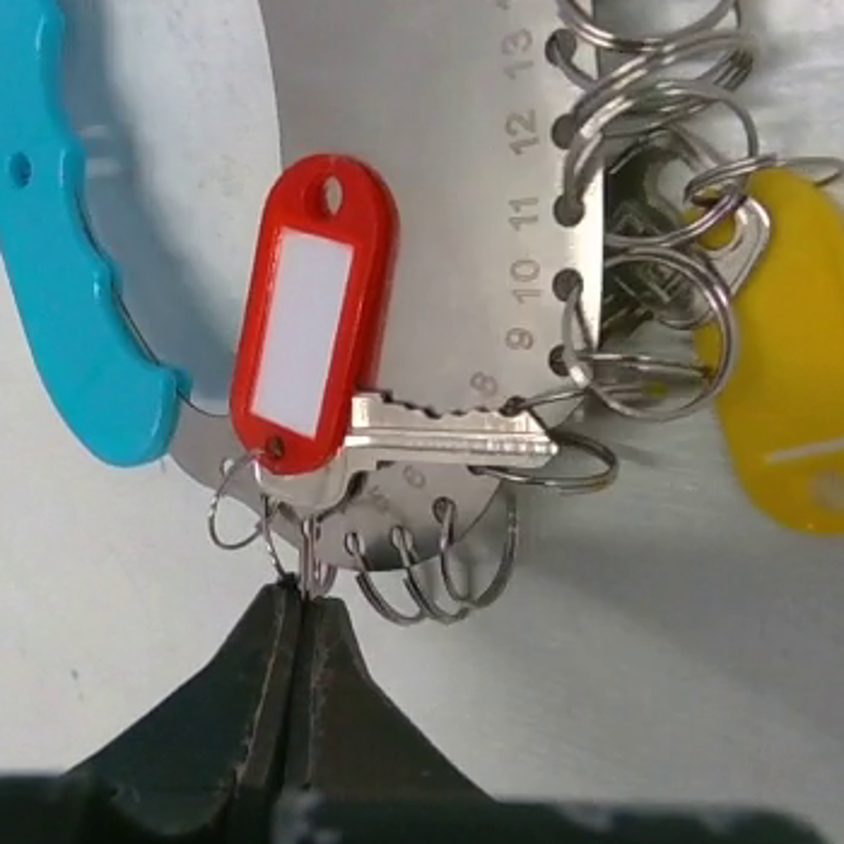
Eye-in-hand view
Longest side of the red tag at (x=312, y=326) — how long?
4.5 centimetres
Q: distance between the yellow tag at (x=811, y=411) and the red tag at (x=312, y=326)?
6.8 centimetres
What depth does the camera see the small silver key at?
13.5 centimetres
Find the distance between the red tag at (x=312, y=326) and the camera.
13.4 centimetres
